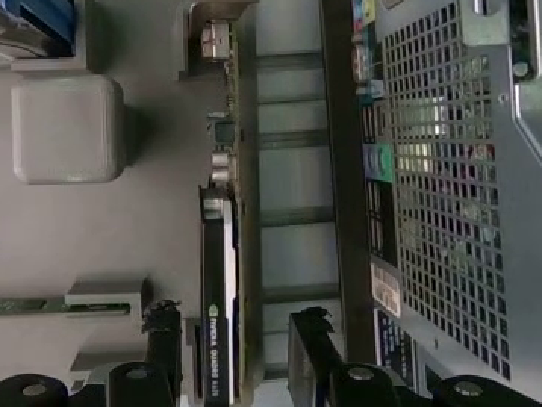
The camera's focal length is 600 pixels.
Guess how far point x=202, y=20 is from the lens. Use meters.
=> Around 0.212 meters.
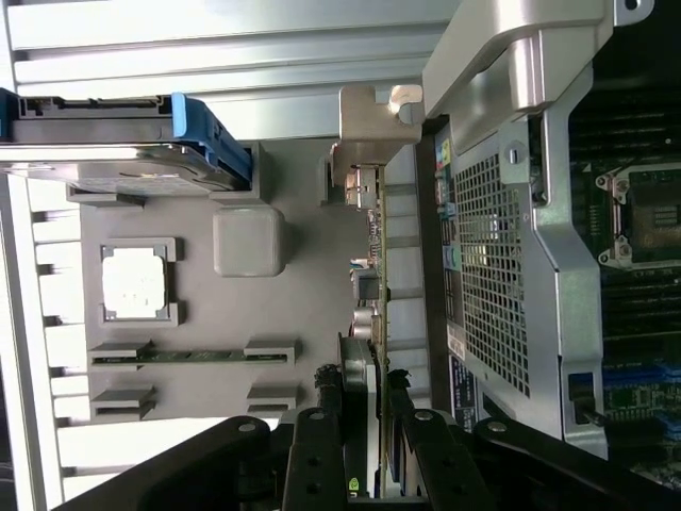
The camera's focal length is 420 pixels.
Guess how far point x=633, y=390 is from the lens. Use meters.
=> Around 0.313 meters.
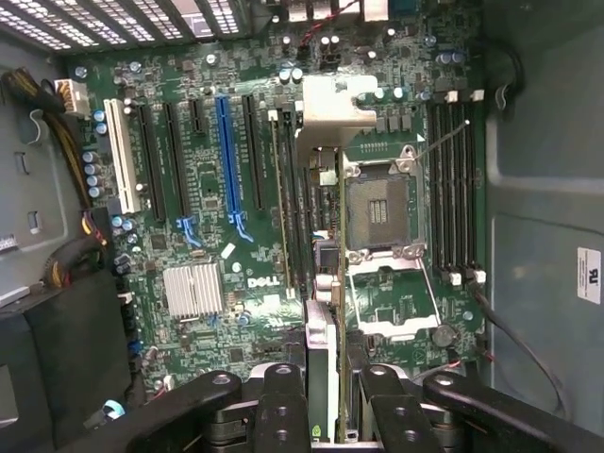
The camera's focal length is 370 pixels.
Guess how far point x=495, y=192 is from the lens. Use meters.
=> Around 0.298 meters.
